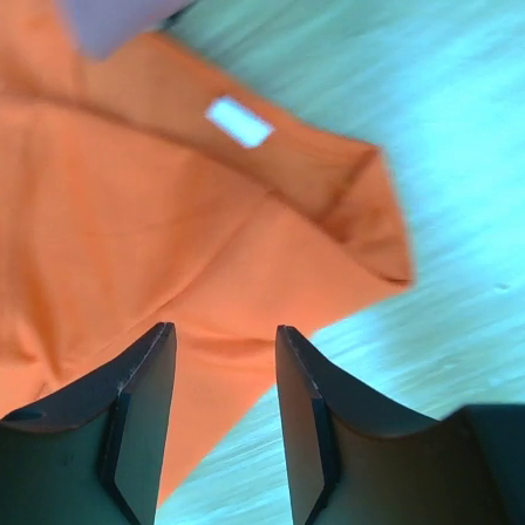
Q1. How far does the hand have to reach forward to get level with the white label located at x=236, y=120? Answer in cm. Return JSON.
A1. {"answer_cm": 11.6}

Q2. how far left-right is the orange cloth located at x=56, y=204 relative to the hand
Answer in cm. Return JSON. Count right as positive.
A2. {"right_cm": -9.3}

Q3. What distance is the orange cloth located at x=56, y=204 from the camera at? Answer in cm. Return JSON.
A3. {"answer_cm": 25.0}

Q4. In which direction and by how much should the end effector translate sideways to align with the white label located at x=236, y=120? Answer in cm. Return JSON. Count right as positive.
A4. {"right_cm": 0.4}

